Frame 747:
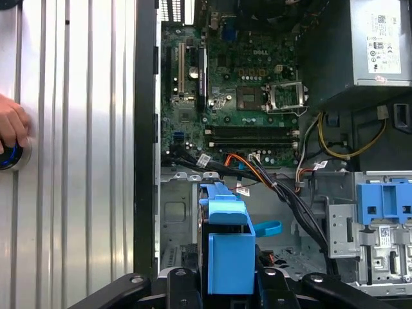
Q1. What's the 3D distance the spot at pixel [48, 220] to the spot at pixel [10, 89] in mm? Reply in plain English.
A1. Straight-line distance, the spot at pixel [48, 220] to the spot at pixel [10, 89]: 233 mm.

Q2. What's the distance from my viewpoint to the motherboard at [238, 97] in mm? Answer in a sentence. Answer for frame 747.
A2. The motherboard at [238, 97] is at a depth of 439 mm.

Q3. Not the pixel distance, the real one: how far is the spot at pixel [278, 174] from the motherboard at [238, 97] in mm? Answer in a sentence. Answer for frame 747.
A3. The distance of the spot at pixel [278, 174] from the motherboard at [238, 97] is about 150 mm.

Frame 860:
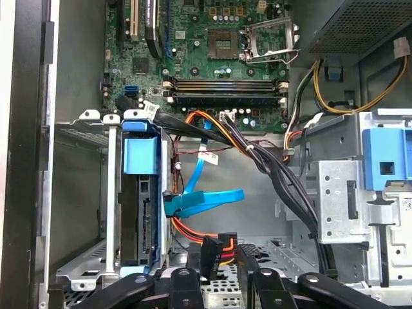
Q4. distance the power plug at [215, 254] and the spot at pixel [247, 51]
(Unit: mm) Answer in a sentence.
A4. The spot at pixel [247, 51] lies at a distance from the power plug at [215, 254] of about 278 mm.

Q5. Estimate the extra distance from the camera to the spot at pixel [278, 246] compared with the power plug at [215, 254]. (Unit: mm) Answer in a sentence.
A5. The distance from the camera to the spot at pixel [278, 246] exceeds that to the power plug at [215, 254] by 176 mm.

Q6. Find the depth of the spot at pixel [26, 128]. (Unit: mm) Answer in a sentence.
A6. The photo places the spot at pixel [26, 128] at a depth of 171 mm.

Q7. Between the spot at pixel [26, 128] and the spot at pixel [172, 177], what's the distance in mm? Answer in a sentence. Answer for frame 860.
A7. The estimated distance from the spot at pixel [172, 177] to the spot at pixel [26, 128] is 131 mm.

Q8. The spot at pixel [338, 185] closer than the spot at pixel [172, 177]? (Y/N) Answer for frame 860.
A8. Y

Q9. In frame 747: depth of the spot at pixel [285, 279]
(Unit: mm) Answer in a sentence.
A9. Looking through the camera, the spot at pixel [285, 279] is about 115 mm away.

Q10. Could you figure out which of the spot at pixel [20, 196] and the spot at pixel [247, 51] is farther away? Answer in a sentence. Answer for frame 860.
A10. Between the spot at pixel [20, 196] and the spot at pixel [247, 51], the more distant from the lens is the spot at pixel [247, 51].

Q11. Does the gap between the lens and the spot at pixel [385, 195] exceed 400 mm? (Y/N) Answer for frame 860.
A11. N

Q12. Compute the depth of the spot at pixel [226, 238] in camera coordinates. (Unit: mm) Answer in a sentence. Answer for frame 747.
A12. Measured from the camera, the spot at pixel [226, 238] is 108 mm away.

